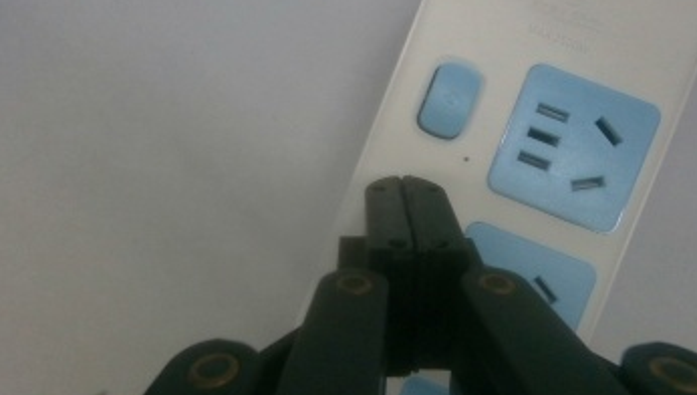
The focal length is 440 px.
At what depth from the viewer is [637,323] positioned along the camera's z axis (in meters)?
0.137

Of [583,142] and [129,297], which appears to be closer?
[583,142]

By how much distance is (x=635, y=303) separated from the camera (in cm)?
13.7

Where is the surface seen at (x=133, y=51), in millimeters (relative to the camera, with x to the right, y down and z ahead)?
(-72, -49, 147)

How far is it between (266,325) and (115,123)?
0.084m

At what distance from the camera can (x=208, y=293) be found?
0.148 metres

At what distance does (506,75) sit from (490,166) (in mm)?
23

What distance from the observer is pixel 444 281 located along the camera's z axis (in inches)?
2.98

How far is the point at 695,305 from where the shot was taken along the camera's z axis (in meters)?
0.135

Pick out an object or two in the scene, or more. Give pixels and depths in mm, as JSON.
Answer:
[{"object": "blue switch", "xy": [450, 101], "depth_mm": 109}]

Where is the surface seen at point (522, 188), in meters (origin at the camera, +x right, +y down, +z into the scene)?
(0.044, -0.002, 0.108)

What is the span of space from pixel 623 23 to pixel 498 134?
0.042 metres

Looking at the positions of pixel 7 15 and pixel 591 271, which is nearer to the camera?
pixel 591 271

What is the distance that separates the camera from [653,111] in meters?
0.105

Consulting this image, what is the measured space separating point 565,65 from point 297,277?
0.329 ft

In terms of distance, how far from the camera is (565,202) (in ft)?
0.353

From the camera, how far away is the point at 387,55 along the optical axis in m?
0.140

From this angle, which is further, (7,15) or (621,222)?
(7,15)
